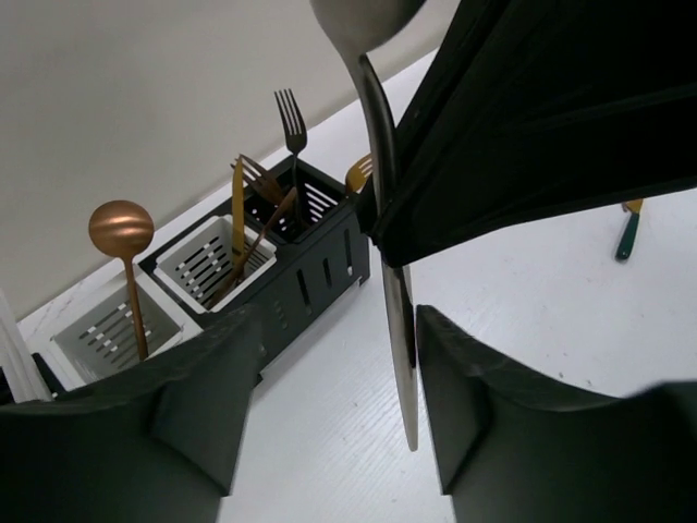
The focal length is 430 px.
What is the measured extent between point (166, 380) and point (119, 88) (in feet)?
1.525

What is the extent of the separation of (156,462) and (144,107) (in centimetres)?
49.6

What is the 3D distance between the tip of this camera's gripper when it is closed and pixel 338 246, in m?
0.263

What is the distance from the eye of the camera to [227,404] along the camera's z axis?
0.353ft

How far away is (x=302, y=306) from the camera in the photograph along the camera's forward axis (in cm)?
41.8

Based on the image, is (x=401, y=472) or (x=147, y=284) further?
(x=401, y=472)

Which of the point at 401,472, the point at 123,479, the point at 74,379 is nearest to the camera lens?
the point at 123,479

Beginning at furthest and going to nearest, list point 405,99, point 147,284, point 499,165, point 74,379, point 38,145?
point 405,99 → point 38,145 → point 147,284 → point 74,379 → point 499,165

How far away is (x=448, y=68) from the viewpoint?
89 millimetres

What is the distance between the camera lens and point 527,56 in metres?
0.077

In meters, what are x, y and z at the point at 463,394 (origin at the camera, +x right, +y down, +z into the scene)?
(0.022, 0.025, 0.083)

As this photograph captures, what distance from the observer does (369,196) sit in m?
0.102

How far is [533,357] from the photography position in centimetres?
43.6

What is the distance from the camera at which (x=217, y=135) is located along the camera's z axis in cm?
56.8

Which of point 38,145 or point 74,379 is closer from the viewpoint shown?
point 74,379

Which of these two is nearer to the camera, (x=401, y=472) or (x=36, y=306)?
(x=401, y=472)

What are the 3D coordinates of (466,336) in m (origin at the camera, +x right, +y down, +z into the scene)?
(0.029, 0.017, 0.109)

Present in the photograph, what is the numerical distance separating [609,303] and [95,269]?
617 millimetres

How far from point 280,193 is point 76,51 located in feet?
0.751

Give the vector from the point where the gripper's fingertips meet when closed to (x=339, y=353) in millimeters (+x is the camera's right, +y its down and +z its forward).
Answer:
(-7, 75, 302)

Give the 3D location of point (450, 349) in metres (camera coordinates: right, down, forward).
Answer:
(0.023, 0.019, 0.099)

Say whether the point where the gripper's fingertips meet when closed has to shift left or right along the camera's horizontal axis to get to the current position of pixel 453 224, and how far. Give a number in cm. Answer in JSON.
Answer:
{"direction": "right", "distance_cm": 3.0}

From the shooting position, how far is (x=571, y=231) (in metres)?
0.530

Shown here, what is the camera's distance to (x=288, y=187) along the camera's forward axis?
443 mm

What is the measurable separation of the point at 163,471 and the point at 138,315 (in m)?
0.326

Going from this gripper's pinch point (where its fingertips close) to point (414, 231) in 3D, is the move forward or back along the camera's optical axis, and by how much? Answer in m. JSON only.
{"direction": "back", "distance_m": 0.052}

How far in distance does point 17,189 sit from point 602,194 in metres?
0.512
